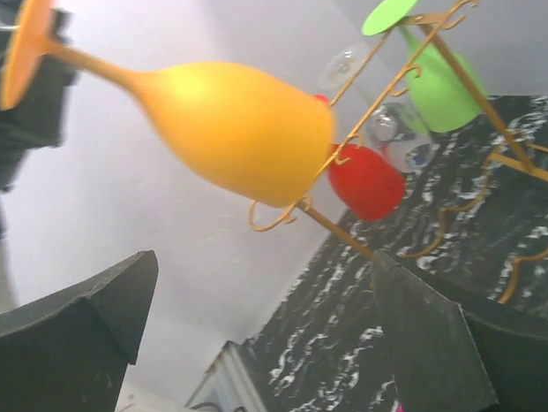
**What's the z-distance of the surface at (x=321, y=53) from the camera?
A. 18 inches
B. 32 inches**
B. 32 inches

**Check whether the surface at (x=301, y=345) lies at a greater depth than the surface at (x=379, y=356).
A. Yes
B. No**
A. Yes

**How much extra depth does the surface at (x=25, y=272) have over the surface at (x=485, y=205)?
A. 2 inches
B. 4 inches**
B. 4 inches

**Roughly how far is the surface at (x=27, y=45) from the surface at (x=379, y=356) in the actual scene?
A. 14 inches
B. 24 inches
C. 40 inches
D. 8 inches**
B. 24 inches

